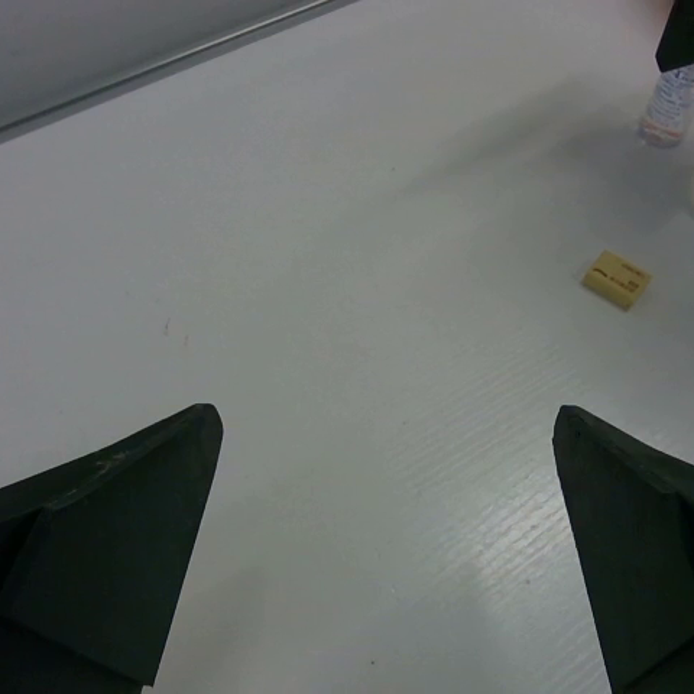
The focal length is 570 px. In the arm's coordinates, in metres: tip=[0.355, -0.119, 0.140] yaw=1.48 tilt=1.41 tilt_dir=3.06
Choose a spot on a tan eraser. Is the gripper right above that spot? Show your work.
Tan eraser: pixel (612, 278)
Where the gripper would land: (405, 535)
Offset right in the image ≈ 0.120 m
Offset up in the image ≈ 0.141 m
Image right, in the arm's axes = (cos(yaw), sin(yaw)) = (cos(1.48), sin(1.48)) = (0.091, 0.996)
Image up, in the arm's axes = (-sin(yaw), cos(yaw)) = (-0.996, 0.091)
Move = offset right × image right + offset up × image up = 0.120 × (0.091, 0.996) + 0.141 × (-0.996, 0.091) = (-0.130, 0.132) m
Goal = tip + move = (0.355, -0.119) + (-0.130, 0.132) = (0.225, 0.013) m
Length of the move = √((-0.130)² + 0.132²) = 0.185 m
Lined up (within 0.02 m)? 0.185 ≥ 0.02, so no
